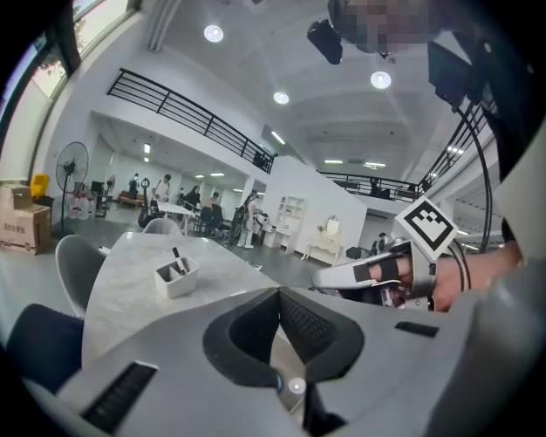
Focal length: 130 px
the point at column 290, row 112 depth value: 14.8 feet
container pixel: column 177, row 276
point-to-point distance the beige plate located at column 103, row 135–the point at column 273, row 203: beige plate not visible
